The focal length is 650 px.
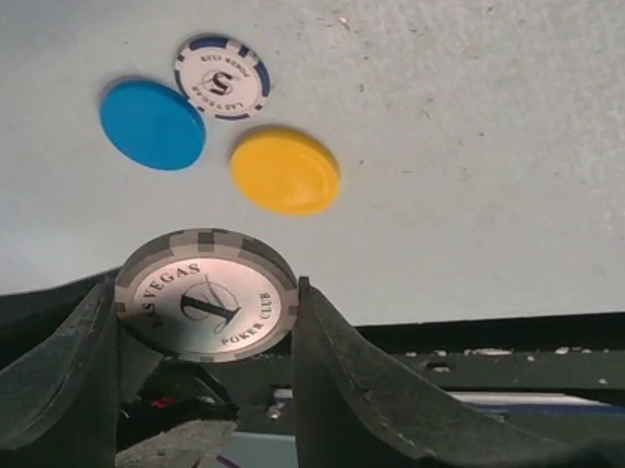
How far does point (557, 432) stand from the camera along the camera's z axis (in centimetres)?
40.4

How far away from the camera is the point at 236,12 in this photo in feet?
0.767

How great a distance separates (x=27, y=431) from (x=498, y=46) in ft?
0.668

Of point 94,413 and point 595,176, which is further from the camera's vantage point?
point 595,176

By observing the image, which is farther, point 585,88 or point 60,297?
point 585,88

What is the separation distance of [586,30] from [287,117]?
11.2 centimetres

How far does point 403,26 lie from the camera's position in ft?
0.743

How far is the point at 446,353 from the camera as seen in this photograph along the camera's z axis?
38.5 cm

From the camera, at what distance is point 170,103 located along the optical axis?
26.9cm

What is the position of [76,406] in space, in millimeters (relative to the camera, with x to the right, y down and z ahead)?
(-30, 22, 77)

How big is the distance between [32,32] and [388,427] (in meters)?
0.250

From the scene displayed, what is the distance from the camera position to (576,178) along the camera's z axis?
0.869 ft

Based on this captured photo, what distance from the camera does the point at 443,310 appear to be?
0.355 metres

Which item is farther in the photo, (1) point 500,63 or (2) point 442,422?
(1) point 500,63

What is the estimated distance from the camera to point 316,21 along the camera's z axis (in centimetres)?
23.1

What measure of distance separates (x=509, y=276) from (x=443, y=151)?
8.5 centimetres

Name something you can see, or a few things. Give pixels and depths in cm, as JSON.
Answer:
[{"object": "grey chip", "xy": [206, 297], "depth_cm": 13.3}]

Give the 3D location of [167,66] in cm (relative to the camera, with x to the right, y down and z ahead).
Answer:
(-6.0, -7.0, 26.0)
